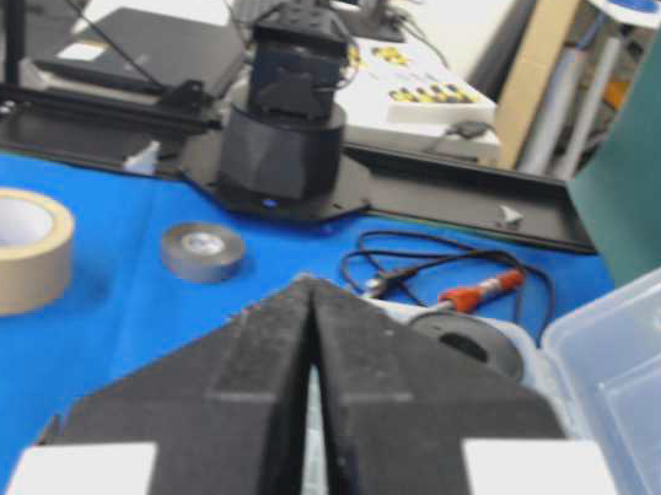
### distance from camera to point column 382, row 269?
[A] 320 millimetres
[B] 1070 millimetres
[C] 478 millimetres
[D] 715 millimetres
D

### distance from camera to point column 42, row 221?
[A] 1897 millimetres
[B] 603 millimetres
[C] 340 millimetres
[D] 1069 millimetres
B

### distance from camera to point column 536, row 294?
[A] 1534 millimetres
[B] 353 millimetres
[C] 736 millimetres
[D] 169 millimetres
C

